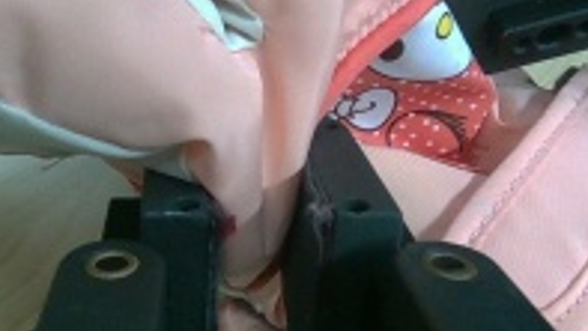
farther from viewpoint pixel column 207, row 228 vs pixel column 1, row 248 = pixel column 1, row 248
pixel column 347, row 82 distance from lens = 9 cm
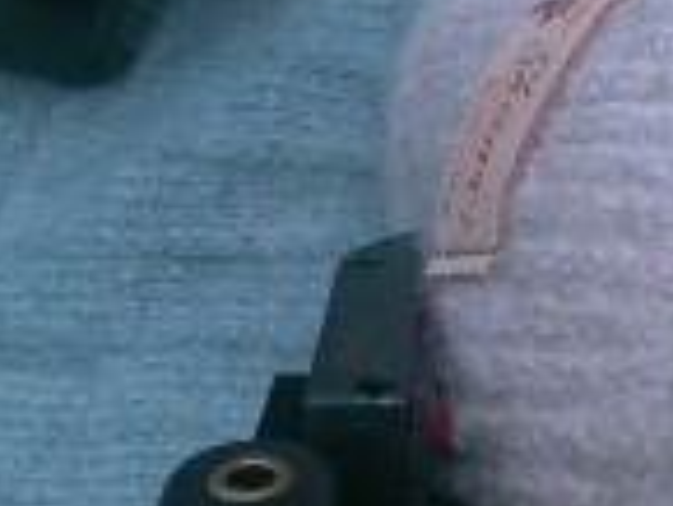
pixel column 229, row 169 distance from lens = 13 cm
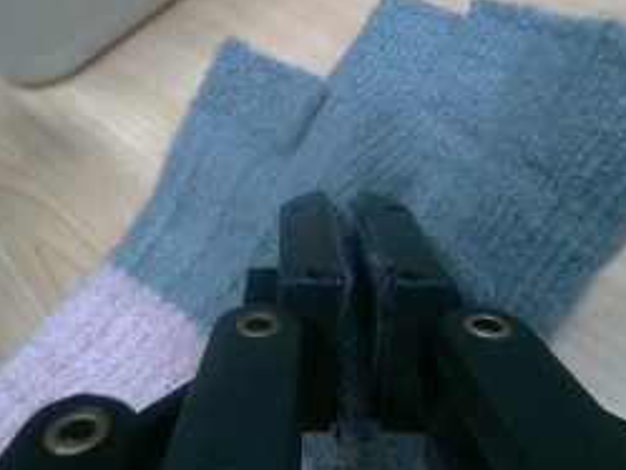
pixel column 106, row 204 distance from lens = 21 cm
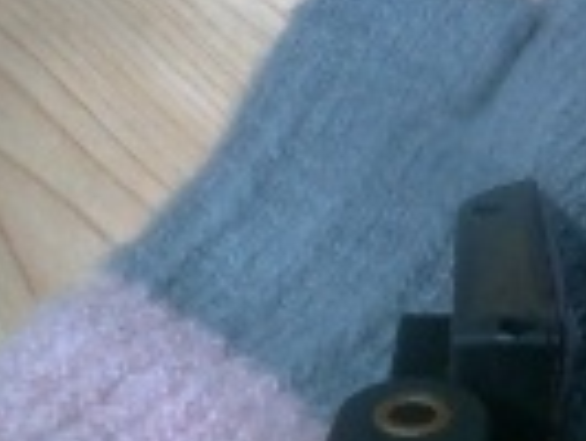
pixel column 99, row 15 distance from lens = 18 cm
